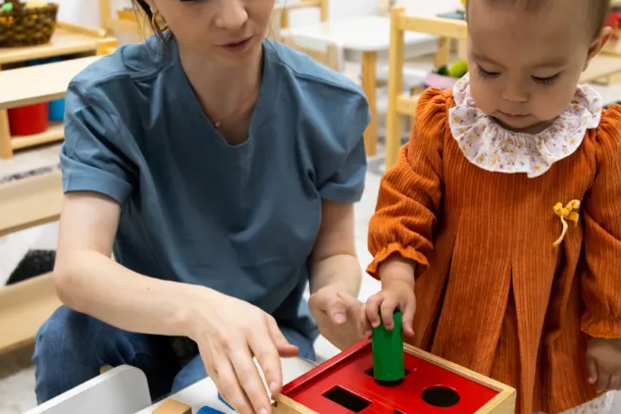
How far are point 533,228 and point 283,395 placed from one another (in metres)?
0.33

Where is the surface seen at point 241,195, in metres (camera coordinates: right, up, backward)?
(-0.09, 0.01, -1.12)

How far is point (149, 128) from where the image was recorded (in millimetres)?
1084

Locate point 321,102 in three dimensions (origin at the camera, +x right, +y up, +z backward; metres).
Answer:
(0.01, 0.14, -1.15)

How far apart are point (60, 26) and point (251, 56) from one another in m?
2.57

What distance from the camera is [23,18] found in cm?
296

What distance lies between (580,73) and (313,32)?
2571 millimetres

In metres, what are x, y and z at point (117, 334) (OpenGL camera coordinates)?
(-0.27, -0.18, -1.18)

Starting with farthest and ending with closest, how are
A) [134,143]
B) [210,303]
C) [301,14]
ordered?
[301,14] → [134,143] → [210,303]

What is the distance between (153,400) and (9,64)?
221 centimetres

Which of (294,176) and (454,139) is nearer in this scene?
(454,139)

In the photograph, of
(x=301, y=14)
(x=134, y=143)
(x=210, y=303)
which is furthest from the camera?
(x=301, y=14)

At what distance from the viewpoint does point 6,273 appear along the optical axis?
2379 mm

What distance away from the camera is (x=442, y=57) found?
3442 mm

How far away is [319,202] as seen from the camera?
1.15 m

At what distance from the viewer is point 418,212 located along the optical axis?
0.92m

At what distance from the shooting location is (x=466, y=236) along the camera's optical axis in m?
0.91

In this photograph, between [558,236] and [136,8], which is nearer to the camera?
[558,236]

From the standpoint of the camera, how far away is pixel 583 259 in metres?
0.92

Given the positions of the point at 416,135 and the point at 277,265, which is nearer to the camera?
the point at 416,135

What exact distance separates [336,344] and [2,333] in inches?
43.8

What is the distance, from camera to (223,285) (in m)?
1.13

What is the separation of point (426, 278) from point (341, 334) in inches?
4.9
